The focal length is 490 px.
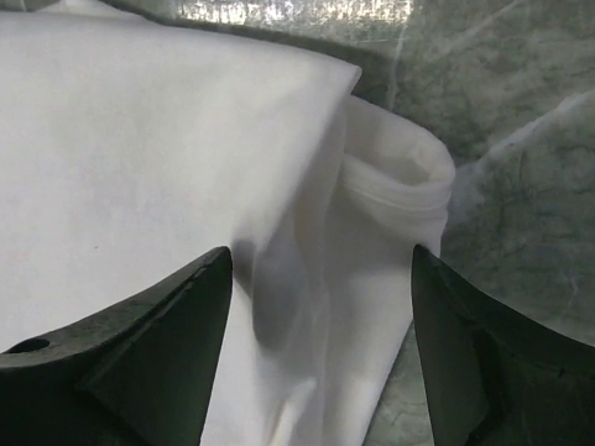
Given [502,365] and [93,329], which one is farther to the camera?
[93,329]

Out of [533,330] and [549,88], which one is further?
[549,88]

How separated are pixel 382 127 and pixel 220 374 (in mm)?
100

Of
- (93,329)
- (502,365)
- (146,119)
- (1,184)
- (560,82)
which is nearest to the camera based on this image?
(502,365)

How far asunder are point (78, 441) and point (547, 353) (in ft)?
0.22

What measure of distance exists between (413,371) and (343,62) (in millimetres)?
107

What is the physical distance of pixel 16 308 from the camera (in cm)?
20.8

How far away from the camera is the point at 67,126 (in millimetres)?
165

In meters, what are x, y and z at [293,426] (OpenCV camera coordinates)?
(-0.001, 0.067, 0.164)

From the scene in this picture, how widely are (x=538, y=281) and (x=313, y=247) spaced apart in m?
0.07

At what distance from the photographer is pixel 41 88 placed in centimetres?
16.2

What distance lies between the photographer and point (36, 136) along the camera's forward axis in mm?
171

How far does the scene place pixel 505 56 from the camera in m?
0.12

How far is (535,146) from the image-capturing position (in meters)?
0.12

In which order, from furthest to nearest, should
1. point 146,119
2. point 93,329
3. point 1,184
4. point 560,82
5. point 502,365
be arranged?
1. point 1,184
2. point 146,119
3. point 560,82
4. point 93,329
5. point 502,365

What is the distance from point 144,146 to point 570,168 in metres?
0.13

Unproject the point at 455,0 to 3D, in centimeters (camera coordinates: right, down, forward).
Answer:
(4.1, -5.7, 11.9)

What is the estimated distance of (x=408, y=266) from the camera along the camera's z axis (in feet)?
0.48

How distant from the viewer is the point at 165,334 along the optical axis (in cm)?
9.6

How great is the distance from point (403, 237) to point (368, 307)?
0.03 metres

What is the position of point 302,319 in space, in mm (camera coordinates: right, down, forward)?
(2, 30, 152)

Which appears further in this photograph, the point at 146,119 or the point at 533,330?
the point at 146,119

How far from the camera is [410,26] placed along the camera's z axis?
0.13 metres
